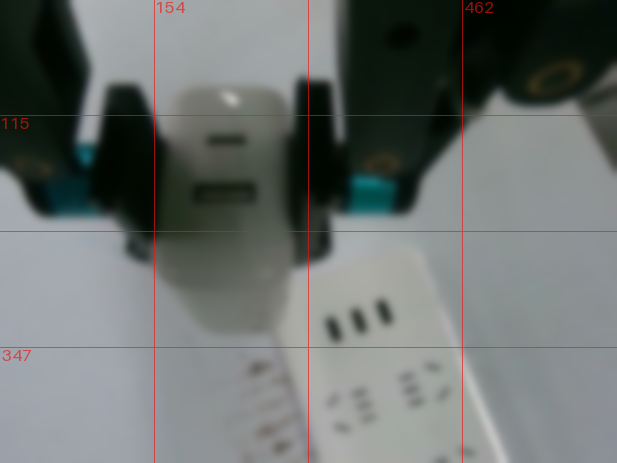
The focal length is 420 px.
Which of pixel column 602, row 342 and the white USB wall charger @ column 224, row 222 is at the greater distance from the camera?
Of pixel column 602, row 342 and the white USB wall charger @ column 224, row 222, the camera is farther from pixel column 602, row 342.

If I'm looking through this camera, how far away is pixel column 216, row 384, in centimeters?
The distance from the camera to pixel column 216, row 384 is 24.5 centimetres.

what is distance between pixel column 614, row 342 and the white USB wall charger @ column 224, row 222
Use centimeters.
The real-world distance between pixel column 614, row 342 and the white USB wall charger @ column 224, row 222 is approximately 24.5 centimetres.

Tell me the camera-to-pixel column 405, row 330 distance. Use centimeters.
Measured from the camera, pixel column 405, row 330 is 22.0 centimetres away.

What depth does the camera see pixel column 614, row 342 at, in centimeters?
In camera coordinates, pixel column 614, row 342 has a depth of 24.2 centimetres.

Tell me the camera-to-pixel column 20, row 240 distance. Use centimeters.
The camera sees pixel column 20, row 240 at a depth of 26.4 centimetres.

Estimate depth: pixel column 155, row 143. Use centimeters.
Relative to the camera, pixel column 155, row 143 sits at a depth of 9.8 centimetres.

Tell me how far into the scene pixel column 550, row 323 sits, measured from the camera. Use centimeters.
From the lens, pixel column 550, row 323 is about 24.5 centimetres away.

